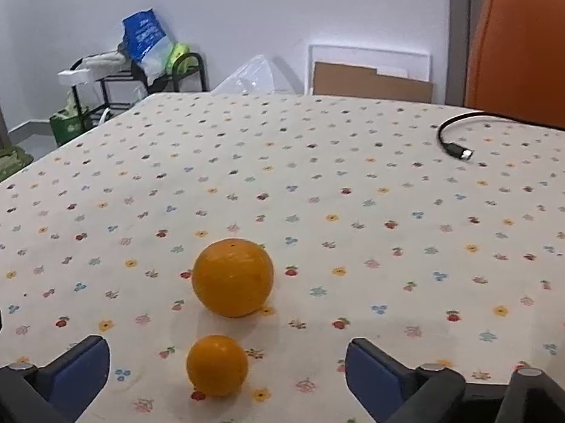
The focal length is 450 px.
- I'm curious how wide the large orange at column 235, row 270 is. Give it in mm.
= 37
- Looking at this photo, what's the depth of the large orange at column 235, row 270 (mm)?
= 203
